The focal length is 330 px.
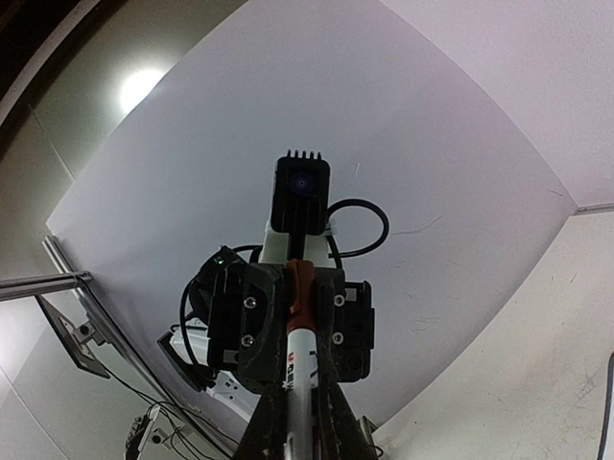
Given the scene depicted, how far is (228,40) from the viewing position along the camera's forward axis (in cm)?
71.1

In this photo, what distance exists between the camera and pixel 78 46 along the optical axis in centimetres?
107.2

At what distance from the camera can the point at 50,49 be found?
3.463ft

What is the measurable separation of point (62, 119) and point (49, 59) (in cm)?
37.5

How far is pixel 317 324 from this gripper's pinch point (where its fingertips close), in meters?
0.029

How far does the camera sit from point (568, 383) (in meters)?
0.326

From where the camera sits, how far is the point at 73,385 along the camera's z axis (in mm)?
1029

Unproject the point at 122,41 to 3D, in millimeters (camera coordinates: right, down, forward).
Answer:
(-724, -776, 1059)

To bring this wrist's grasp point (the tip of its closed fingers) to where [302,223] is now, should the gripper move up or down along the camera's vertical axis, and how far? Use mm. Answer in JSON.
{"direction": "up", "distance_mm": 57}

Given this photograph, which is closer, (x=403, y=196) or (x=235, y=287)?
(x=235, y=287)

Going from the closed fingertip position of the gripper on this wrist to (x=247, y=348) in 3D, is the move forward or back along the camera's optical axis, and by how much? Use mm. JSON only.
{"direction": "forward", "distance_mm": 73}

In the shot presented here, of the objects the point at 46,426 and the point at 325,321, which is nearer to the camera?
the point at 325,321

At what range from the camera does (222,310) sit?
19.5 centimetres

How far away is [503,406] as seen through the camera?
0.408 metres

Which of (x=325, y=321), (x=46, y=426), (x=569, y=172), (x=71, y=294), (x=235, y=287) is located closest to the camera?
(x=325, y=321)

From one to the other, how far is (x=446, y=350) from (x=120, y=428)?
3.971 feet

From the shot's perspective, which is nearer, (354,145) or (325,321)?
(325,321)

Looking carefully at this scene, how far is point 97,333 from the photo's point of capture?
686mm

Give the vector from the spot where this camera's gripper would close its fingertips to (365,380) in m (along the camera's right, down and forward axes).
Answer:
(0.144, 0.283, 0.589)

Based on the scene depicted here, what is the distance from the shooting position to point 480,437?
15.45 inches

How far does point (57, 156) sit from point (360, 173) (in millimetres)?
1180

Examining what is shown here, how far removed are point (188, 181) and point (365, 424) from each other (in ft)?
2.266

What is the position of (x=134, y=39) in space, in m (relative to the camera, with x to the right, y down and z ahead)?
(-0.661, -0.770, 1.055)

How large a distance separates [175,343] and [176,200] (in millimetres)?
360

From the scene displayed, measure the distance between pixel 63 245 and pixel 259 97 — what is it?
632 mm

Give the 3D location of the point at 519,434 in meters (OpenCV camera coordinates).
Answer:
(0.309, 0.285, 0.333)

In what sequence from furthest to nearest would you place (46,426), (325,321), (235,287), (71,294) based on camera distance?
(46,426), (71,294), (235,287), (325,321)
